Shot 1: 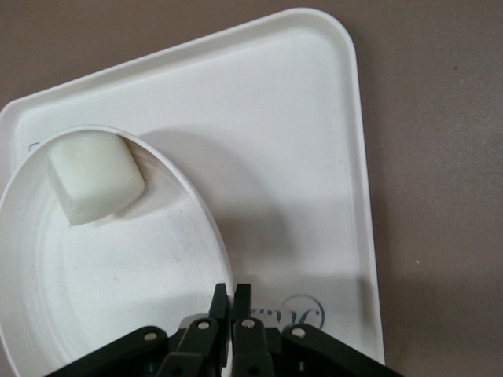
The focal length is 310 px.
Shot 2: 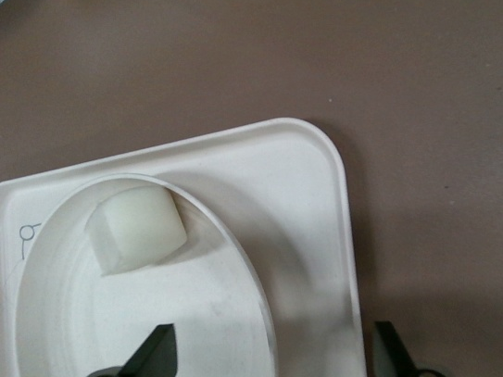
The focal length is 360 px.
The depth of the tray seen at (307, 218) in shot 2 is 7.6 in.
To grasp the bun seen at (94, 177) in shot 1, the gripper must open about 1.9 in.
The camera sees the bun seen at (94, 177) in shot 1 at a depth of 6.6 in.
